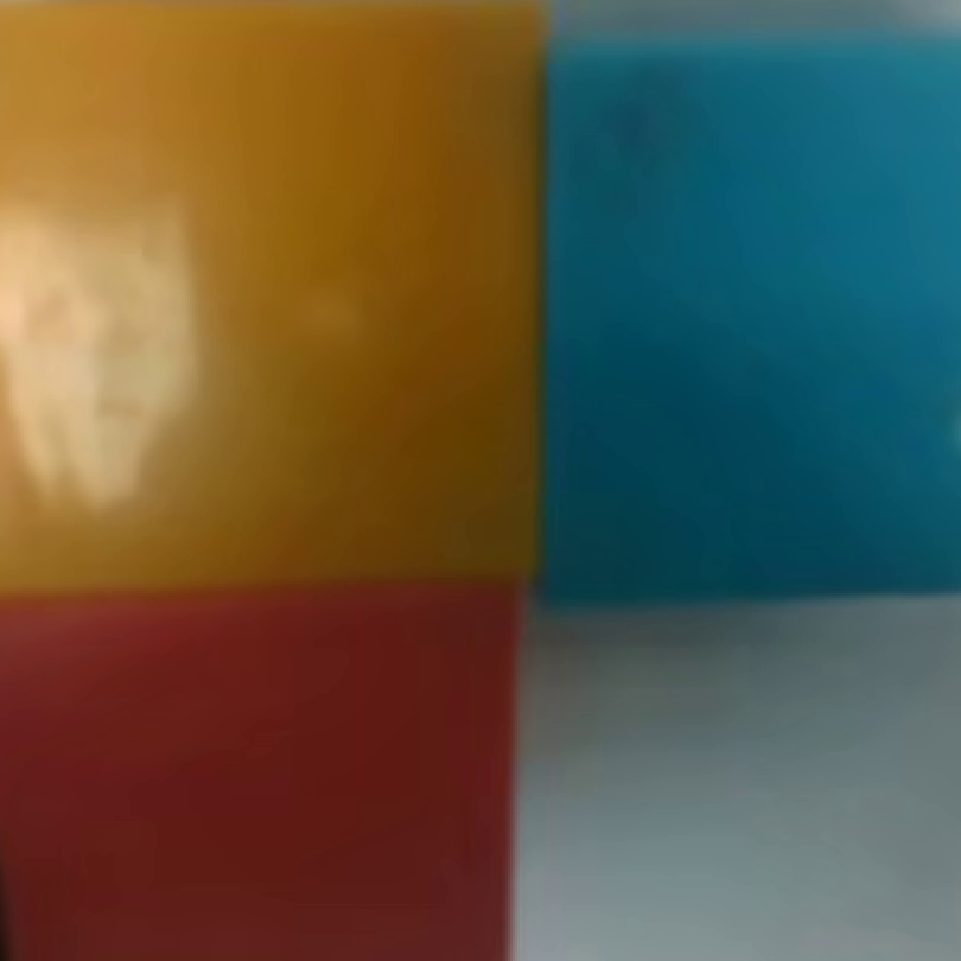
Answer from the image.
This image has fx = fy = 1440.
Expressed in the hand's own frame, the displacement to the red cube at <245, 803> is 18 mm left, 8 mm up and 9 mm back.
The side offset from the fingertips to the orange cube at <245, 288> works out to 17 mm left.
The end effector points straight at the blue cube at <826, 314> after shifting 24 mm right and 43 mm up.
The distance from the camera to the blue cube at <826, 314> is 103 mm.
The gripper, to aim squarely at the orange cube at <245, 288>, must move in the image up.
